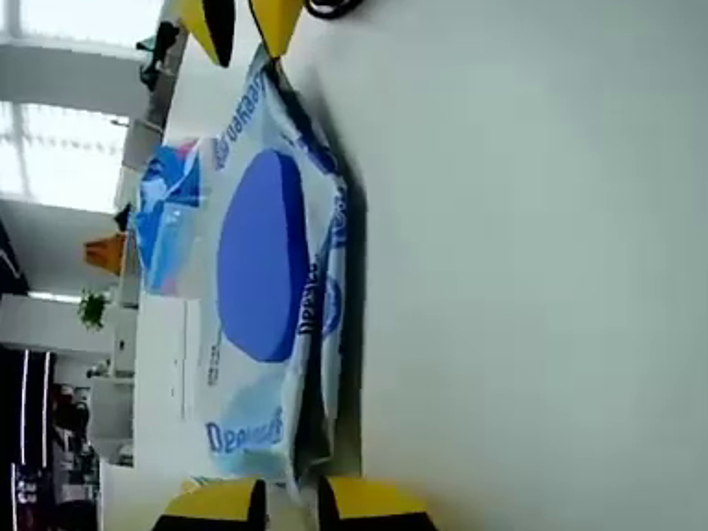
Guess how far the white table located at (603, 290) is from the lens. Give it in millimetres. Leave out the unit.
73
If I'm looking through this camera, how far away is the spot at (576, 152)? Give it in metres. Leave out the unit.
0.082
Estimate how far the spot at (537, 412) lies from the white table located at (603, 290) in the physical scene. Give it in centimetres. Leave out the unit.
3.2
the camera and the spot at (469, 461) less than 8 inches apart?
Yep.
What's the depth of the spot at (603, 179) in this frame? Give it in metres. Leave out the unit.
0.075
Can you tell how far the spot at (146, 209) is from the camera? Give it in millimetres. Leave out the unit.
294
